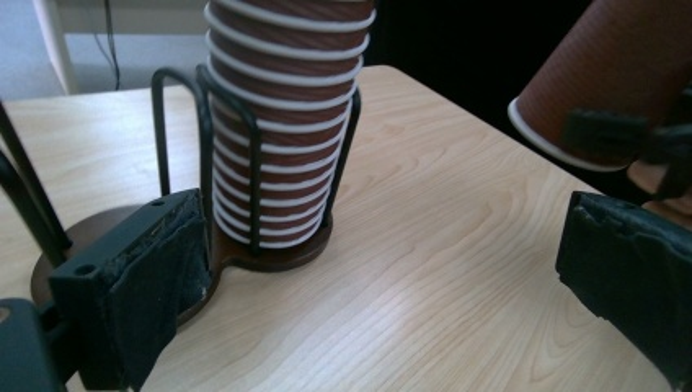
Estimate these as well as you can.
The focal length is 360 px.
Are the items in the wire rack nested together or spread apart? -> They are nested together in a stack.
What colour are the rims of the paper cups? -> White
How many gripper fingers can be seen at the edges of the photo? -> Two fingers
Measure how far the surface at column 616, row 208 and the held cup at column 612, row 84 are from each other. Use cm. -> 18 centimetres
